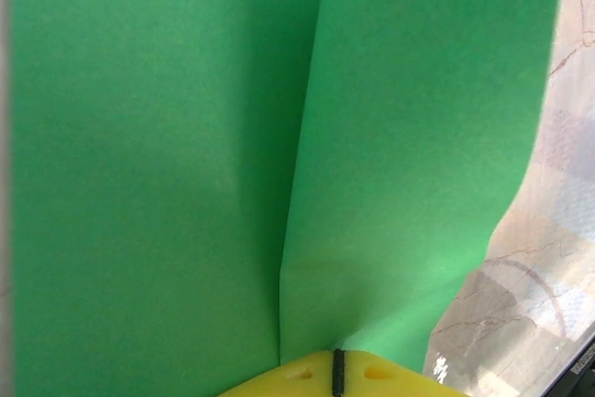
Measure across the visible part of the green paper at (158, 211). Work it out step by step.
True span ~ 3.5 cm
Opposite edges: (13, 211), (286, 211)
Span in the image = 286 - 13 = 273 px
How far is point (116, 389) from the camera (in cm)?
5.9
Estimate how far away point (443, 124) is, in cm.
7.1
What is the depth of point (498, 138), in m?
0.078
